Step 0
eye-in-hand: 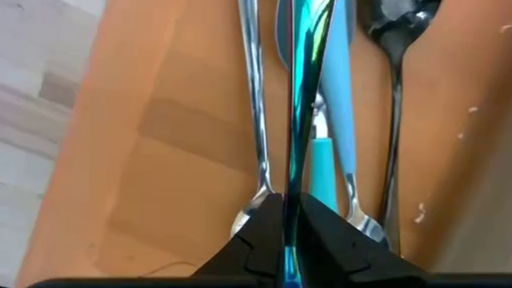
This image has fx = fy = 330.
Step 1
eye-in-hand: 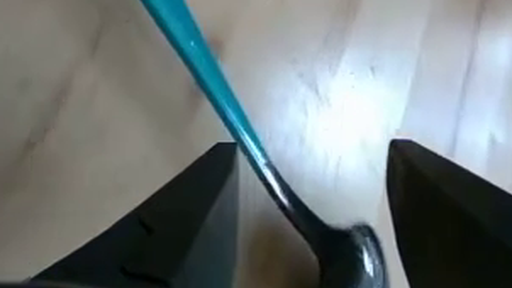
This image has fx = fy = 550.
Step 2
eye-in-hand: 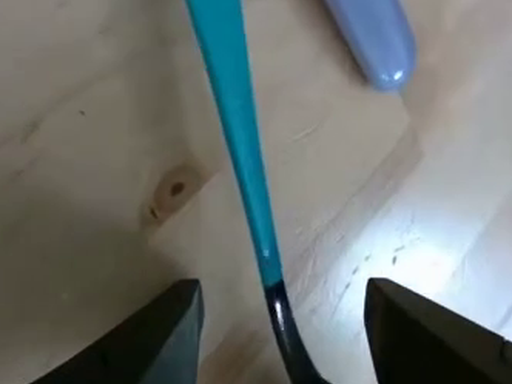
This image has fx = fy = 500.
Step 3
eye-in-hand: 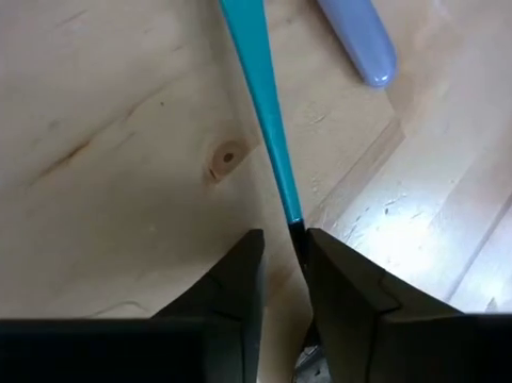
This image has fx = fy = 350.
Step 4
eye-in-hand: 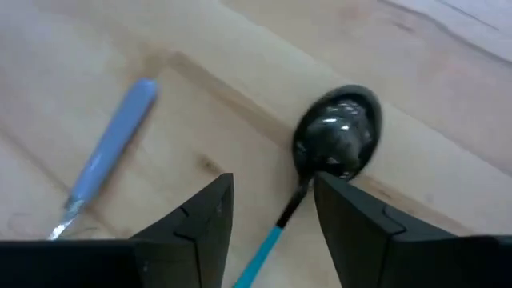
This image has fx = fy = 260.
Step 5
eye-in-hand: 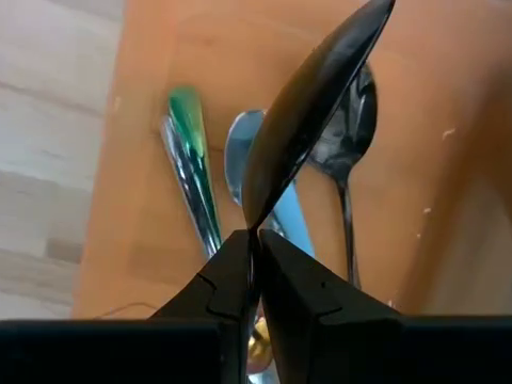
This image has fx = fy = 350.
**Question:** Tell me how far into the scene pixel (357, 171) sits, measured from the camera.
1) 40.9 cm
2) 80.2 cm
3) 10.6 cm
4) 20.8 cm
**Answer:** 4) 20.8 cm

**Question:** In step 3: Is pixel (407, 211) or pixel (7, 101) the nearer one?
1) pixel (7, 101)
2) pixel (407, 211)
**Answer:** 1) pixel (7, 101)

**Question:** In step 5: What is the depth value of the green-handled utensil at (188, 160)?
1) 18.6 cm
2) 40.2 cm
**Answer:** 1) 18.6 cm

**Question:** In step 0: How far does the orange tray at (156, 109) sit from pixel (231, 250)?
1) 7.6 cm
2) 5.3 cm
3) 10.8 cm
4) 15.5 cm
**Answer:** 3) 10.8 cm

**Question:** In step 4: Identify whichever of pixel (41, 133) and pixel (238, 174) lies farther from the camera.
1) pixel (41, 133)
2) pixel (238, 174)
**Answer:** 1) pixel (41, 133)

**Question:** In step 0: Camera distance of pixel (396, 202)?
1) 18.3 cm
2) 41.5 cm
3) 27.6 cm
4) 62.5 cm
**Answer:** 1) 18.3 cm

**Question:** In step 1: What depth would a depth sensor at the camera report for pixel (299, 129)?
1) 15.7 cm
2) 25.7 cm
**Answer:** 1) 15.7 cm

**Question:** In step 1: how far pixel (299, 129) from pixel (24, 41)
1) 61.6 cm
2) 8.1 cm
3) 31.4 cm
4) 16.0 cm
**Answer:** 2) 8.1 cm

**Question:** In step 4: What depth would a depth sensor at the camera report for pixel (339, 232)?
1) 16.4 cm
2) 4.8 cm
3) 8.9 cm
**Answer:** 3) 8.9 cm

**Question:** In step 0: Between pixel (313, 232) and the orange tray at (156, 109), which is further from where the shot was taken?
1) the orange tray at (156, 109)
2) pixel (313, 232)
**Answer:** 1) the orange tray at (156, 109)

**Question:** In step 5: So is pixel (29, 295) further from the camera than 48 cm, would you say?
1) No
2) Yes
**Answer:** 1) No

